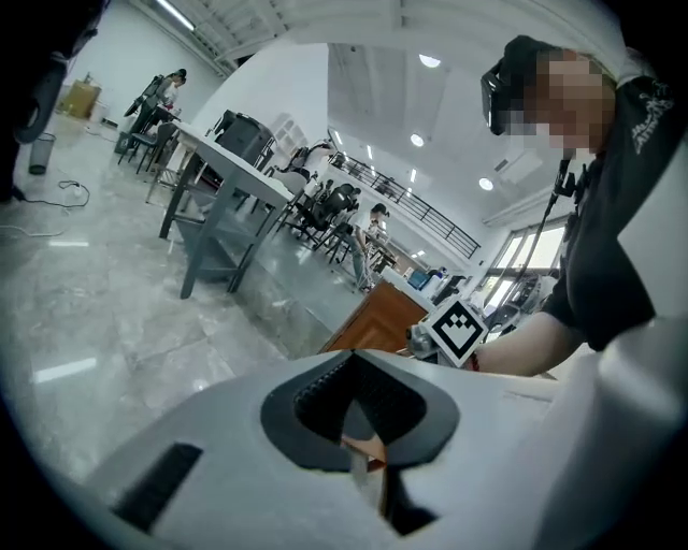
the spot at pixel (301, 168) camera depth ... 2.31 meters
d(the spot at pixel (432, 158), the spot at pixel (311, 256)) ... 6.76 meters
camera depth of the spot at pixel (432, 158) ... 5.44 meters
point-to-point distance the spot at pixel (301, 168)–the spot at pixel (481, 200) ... 6.82 meters
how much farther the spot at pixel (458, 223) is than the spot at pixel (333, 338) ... 5.40 meters
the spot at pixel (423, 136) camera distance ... 4.99 meters
